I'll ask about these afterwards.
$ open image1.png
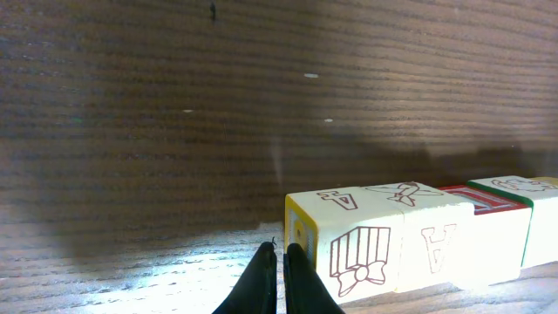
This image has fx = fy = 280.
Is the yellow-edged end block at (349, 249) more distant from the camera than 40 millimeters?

Yes

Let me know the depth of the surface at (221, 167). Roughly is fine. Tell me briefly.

It's about 99 millimeters away.

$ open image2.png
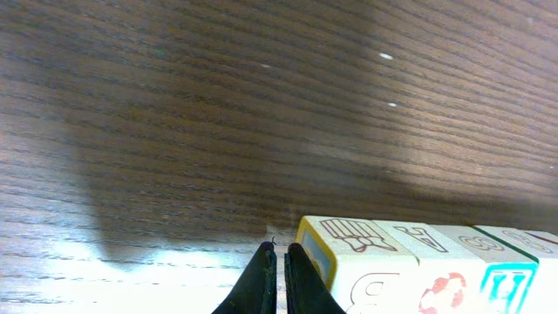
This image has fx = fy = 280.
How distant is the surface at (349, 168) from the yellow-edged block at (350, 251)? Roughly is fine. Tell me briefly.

Approximately 34 millimeters.

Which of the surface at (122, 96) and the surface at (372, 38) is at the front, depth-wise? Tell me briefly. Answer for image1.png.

The surface at (122, 96), it seems.

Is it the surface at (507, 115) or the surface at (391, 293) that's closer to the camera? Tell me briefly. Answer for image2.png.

The surface at (391, 293) sits closer.

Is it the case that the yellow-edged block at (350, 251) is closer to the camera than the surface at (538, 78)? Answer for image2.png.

Yes

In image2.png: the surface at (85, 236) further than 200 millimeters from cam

No

